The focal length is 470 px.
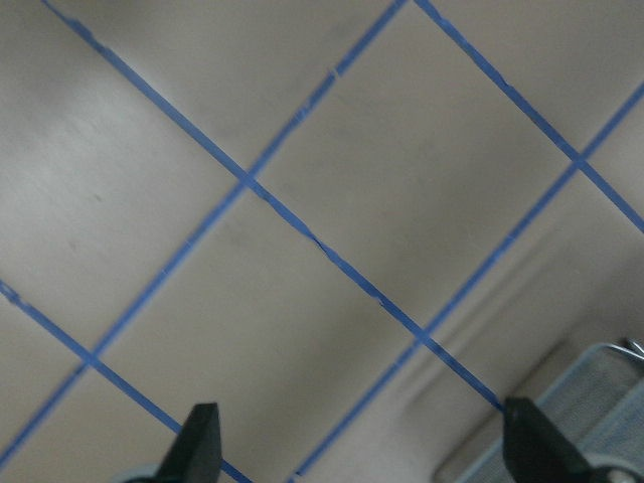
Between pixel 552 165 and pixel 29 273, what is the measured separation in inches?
20.81

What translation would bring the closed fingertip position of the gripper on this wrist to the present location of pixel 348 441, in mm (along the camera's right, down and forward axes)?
(11, 153, 329)

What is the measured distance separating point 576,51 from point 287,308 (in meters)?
0.382

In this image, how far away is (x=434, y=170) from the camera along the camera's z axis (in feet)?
1.513

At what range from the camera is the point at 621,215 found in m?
0.475

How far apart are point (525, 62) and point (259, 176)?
0.929 ft

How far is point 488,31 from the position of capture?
448 millimetres

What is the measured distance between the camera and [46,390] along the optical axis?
18.36 inches

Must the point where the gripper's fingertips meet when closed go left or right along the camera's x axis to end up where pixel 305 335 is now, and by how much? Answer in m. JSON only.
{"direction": "left", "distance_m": 0.034}

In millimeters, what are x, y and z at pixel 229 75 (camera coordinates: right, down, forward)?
(-93, -154, 442)

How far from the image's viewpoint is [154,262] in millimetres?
458

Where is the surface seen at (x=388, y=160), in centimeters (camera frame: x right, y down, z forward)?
(6.0, -7.7, 45.8)

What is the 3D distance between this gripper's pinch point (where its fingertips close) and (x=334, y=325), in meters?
0.316

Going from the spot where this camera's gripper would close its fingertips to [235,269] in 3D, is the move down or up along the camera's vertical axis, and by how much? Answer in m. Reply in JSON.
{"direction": "up", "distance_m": 0.029}

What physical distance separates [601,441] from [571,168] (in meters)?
0.285

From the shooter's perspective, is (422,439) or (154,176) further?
(422,439)

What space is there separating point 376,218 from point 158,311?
0.236 m

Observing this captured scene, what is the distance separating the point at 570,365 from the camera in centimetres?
48.4

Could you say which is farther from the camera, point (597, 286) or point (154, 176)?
point (597, 286)

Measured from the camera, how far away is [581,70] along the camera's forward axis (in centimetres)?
45.7

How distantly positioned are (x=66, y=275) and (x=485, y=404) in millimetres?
446

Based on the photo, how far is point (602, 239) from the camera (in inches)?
18.79

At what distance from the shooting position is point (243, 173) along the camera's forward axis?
45.2 cm

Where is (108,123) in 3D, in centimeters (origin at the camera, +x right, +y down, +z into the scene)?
(-20.9, -10.9, 44.1)

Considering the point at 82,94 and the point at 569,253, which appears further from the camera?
the point at 569,253
